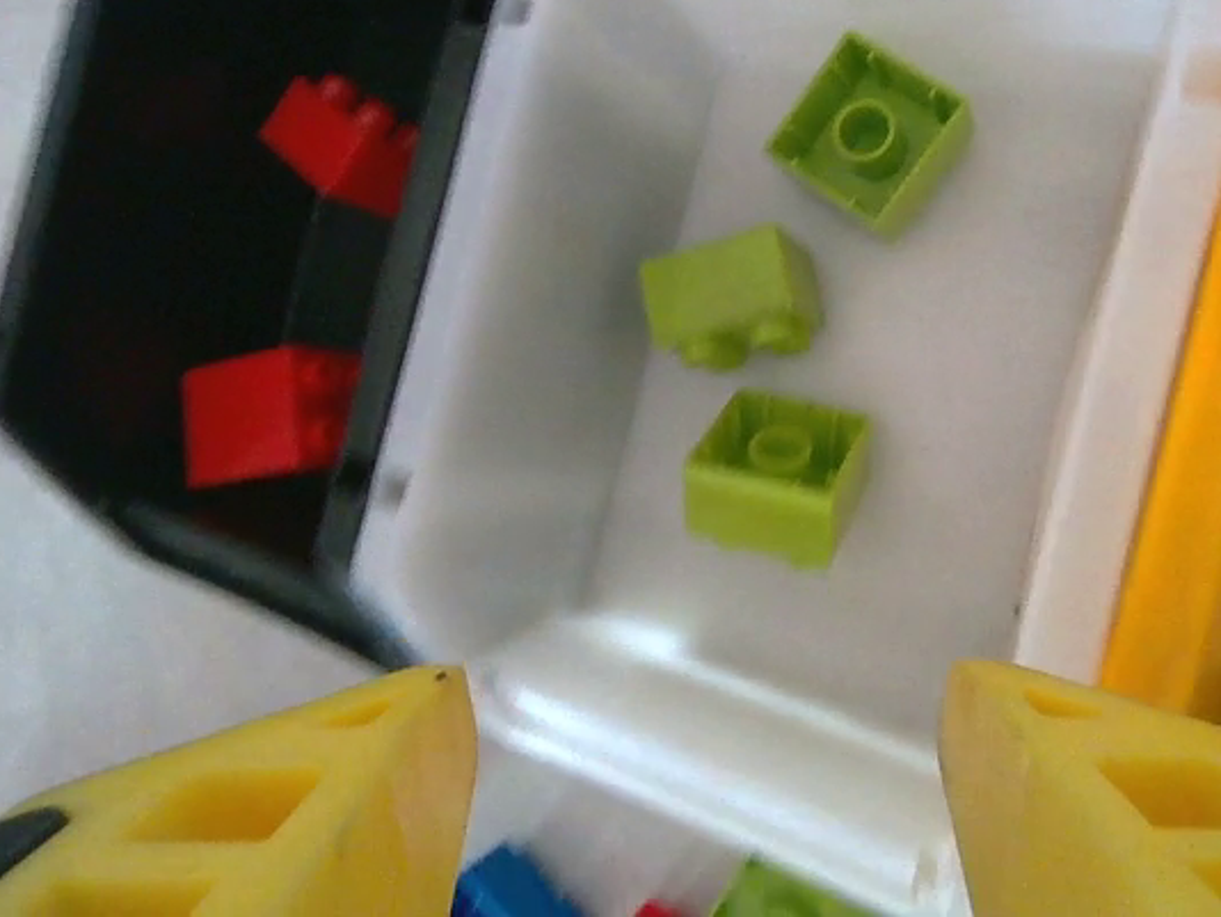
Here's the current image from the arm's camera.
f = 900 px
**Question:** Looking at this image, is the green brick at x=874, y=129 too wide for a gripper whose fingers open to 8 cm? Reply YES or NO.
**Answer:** NO.

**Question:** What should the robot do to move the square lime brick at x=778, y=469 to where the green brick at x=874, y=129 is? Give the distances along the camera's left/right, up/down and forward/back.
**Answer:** 2.1 cm to the right, 7.3 cm up, 0.7 cm forward.

